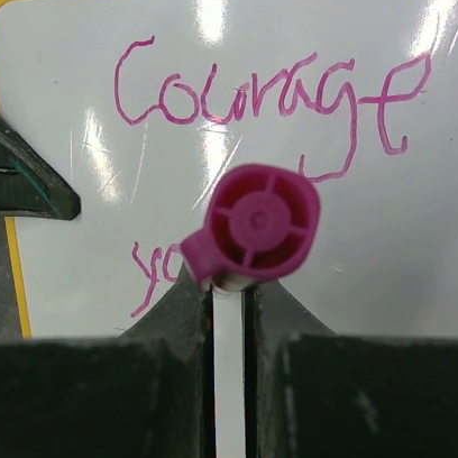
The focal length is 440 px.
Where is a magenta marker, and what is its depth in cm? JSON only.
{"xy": [255, 237], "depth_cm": 6.6}
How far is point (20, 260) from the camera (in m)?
0.247
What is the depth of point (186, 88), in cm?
18.9
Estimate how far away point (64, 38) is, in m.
0.203
